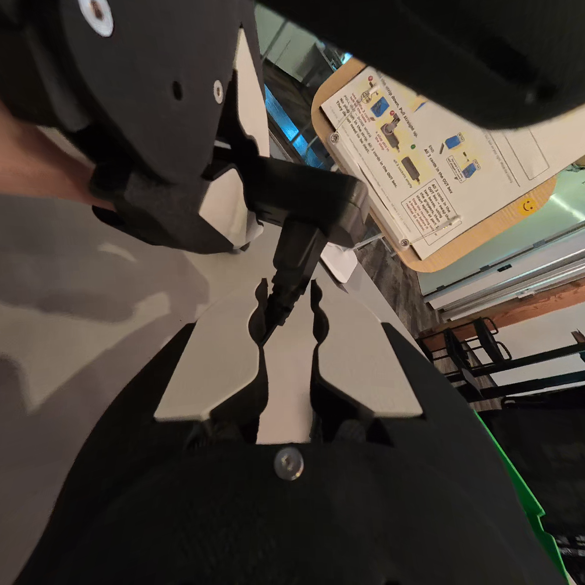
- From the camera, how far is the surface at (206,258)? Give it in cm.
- Roughly 27.4cm from the viewpoint.
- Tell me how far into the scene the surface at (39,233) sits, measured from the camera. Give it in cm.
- Roughly 17.6cm from the viewpoint.
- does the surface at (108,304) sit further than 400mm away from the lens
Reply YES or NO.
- NO
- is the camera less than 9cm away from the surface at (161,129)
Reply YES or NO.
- YES
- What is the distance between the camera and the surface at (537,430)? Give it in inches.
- It's about 45.8in away.
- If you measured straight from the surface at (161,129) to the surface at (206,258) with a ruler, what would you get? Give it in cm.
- 22.7cm
